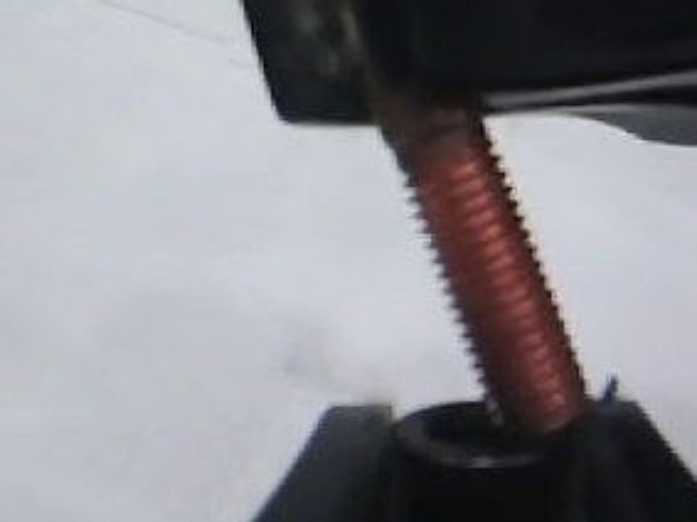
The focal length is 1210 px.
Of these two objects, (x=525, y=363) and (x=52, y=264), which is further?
(x=52, y=264)

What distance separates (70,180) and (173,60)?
144 mm

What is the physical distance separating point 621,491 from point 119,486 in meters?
0.364

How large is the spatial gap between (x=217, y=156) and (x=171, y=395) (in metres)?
0.182

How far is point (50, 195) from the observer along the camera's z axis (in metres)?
0.575

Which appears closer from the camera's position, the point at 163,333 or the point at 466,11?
the point at 466,11

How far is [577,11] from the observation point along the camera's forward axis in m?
0.113

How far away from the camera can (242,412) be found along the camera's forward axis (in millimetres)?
481

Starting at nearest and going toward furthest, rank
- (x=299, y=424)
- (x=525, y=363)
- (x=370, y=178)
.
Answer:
(x=525, y=363) < (x=299, y=424) < (x=370, y=178)

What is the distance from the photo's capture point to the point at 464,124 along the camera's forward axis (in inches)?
4.45

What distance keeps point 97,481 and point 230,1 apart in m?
0.309

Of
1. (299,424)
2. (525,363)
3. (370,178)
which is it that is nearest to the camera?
(525,363)

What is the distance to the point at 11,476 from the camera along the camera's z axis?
437 millimetres

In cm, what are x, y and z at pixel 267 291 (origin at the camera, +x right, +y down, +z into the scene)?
(-3.5, 1.3, 54.5)

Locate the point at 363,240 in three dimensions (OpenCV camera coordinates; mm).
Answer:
(7, -10, 594)

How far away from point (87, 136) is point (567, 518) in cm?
54.4

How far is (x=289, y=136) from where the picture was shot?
0.663 m

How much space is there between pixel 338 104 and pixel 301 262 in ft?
1.468

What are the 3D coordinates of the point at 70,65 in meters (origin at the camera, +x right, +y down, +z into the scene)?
(-0.151, -0.108, 0.678)

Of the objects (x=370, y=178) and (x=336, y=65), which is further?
(x=370, y=178)

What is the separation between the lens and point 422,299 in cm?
56.3

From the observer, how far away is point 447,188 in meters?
0.112

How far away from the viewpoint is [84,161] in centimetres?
60.3
